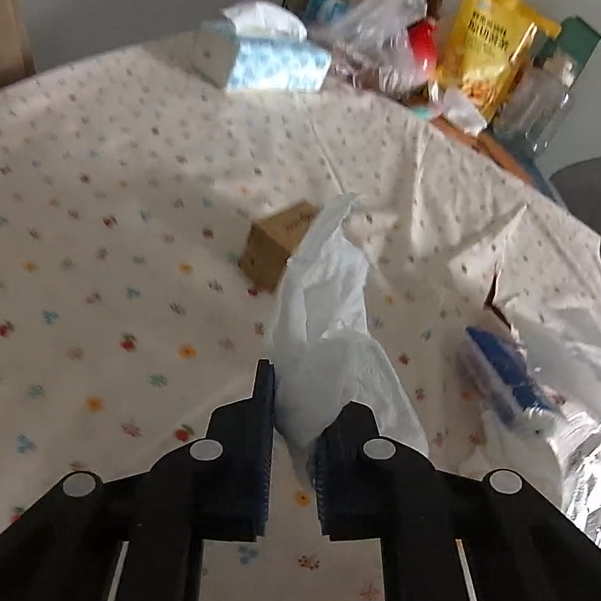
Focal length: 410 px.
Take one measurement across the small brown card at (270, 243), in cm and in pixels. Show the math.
Actual size ≈ 4.6 cm
Endpoints: (250, 280), (292, 205)
Size in the image = √((292 − 250)² + (280 − 205)²) = 86 px
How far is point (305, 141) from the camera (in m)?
0.366
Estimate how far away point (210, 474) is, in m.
0.070
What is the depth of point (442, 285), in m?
0.267
